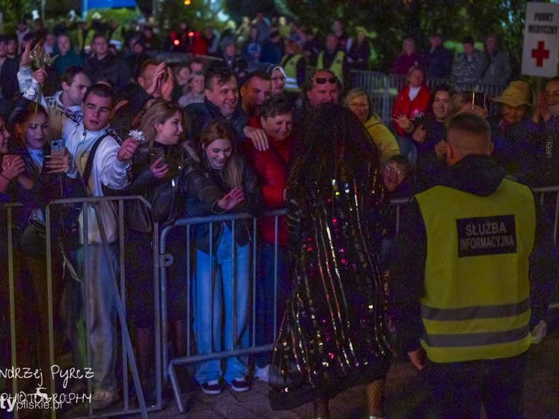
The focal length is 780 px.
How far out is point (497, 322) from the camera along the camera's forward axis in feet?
11.1

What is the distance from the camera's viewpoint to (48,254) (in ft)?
14.8

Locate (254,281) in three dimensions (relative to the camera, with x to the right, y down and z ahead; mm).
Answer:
(-162, 471, 5144)

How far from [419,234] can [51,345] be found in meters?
2.42

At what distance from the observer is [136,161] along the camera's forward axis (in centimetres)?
491

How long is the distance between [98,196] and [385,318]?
1800 millimetres

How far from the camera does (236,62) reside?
17.6 metres

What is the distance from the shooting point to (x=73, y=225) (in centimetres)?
471

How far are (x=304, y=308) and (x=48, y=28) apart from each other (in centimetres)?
2720

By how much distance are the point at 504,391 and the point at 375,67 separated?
19.4 metres

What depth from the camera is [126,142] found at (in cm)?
467

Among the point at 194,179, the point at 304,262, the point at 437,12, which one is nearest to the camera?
the point at 304,262

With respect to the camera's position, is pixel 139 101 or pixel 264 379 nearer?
pixel 264 379

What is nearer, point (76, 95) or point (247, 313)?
point (247, 313)

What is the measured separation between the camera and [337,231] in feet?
13.3

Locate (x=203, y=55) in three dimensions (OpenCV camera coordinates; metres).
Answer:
(-2.11, -4.27, 21.65)

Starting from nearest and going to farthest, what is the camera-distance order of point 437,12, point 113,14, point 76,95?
point 76,95, point 437,12, point 113,14

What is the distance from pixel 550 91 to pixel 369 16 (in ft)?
53.3

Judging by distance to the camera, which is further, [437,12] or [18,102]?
[437,12]

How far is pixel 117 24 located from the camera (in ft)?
81.7

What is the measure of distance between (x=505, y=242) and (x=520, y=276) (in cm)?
19

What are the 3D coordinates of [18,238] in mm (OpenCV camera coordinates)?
(-1521, 170, 4560)

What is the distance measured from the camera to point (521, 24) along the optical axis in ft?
57.3
